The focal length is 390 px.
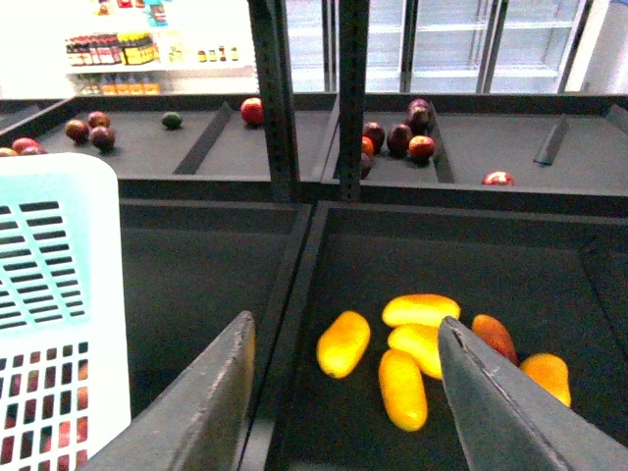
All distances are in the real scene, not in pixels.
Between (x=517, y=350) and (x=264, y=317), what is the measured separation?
398 mm

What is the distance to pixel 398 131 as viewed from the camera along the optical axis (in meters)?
1.164

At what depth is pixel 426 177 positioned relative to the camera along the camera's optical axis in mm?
1063

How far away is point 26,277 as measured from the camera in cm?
34.3

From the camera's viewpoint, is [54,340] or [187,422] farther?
[54,340]

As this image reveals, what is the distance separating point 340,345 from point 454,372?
1.628ft

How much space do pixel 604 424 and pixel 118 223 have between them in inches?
24.62

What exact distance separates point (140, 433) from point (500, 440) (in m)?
0.063

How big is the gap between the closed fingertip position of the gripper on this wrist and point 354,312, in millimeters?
548

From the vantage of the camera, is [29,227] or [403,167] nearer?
[29,227]

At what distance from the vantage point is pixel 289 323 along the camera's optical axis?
599 millimetres

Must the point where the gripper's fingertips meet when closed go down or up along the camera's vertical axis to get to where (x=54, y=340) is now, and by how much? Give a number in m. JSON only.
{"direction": "down", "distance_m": 0.074}

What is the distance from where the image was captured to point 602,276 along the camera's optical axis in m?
0.714

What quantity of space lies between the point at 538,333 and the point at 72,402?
2.123 feet

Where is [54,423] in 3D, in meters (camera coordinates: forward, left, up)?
(0.329, 0.221, -0.156)

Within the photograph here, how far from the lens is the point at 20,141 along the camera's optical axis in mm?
1269

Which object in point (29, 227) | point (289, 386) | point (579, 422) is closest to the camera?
point (579, 422)

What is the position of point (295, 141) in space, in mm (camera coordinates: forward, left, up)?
(852, 40, 215)

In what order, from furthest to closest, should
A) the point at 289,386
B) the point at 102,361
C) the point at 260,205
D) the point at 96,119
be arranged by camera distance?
1. the point at 96,119
2. the point at 260,205
3. the point at 289,386
4. the point at 102,361

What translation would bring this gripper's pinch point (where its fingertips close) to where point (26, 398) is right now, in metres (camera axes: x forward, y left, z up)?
(0.243, 0.263, -0.118)

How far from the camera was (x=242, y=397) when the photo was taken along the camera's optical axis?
89 mm

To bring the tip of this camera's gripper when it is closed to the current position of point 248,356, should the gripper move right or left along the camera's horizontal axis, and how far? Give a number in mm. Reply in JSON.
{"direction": "left", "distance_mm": 24}

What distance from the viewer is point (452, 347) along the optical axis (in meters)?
0.089

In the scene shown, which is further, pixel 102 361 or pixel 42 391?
pixel 42 391

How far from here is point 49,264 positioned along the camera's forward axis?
338mm

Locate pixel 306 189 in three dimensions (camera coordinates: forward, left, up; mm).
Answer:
(924, 18, 119)

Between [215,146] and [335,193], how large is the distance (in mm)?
575
